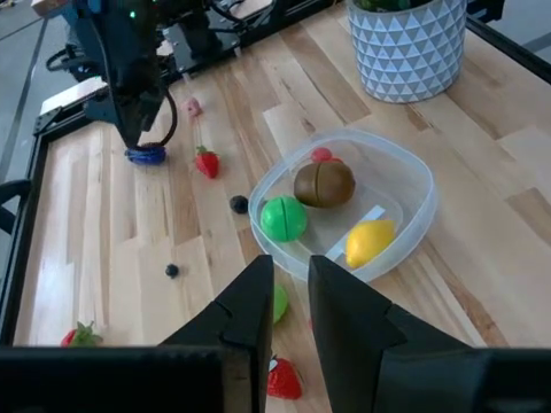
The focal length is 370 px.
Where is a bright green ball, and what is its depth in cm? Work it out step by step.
Pixel: (284, 218)
Endpoints: (260, 219), (307, 219)
Apparent span = 307 − 260 = 47 px
True span ≈ 4.9 cm
Distance = focal length × true span ÷ apparent span = 370 × 4.9 ÷ 47 = 38.6 cm
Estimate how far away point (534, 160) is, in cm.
37.6
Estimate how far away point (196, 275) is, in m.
0.431
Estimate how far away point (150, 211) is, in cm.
51.9
